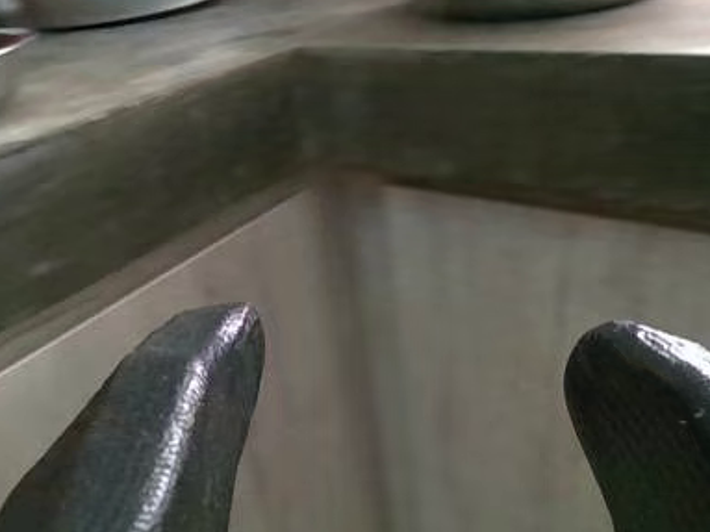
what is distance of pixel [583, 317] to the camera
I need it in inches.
16.8 in
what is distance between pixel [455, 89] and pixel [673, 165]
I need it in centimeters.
11.4 cm
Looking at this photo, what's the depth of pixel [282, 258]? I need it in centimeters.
51.7 cm
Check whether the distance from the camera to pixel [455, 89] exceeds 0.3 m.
yes
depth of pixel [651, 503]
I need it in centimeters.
7.8 cm
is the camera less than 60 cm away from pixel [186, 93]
yes
